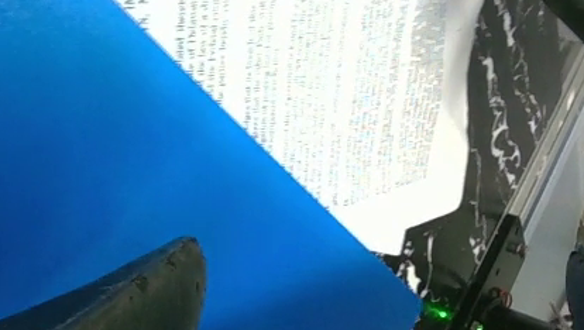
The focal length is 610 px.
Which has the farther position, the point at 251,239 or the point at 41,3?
the point at 251,239

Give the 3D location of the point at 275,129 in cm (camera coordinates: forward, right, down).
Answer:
(23.0, -0.5, -1.3)

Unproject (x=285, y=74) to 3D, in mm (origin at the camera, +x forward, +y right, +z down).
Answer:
(226, -2, -33)

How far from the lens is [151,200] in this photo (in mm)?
194

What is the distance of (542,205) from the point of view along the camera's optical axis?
538 mm

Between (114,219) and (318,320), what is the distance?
12.9cm

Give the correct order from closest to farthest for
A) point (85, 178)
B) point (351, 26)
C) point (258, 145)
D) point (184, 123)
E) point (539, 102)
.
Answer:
point (85, 178) < point (184, 123) < point (258, 145) < point (351, 26) < point (539, 102)

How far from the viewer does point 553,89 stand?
489 millimetres

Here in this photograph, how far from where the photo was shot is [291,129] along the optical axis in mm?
237

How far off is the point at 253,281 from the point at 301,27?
9.8cm

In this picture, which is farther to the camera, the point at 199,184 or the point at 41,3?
the point at 199,184

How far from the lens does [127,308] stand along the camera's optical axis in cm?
11.0

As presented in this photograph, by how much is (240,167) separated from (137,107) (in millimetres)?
48

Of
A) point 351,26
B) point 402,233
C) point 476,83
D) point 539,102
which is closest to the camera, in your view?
point 351,26

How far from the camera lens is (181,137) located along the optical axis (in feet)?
0.643

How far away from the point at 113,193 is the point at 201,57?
1.91 inches

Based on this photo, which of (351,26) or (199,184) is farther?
(351,26)

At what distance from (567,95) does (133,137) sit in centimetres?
45.2

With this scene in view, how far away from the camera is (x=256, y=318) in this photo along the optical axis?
24.7 cm

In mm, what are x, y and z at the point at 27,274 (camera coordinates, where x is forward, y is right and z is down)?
(170, -67, 28)

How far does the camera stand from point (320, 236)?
0.875 ft

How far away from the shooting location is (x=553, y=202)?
22.49 inches

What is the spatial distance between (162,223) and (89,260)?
25 millimetres
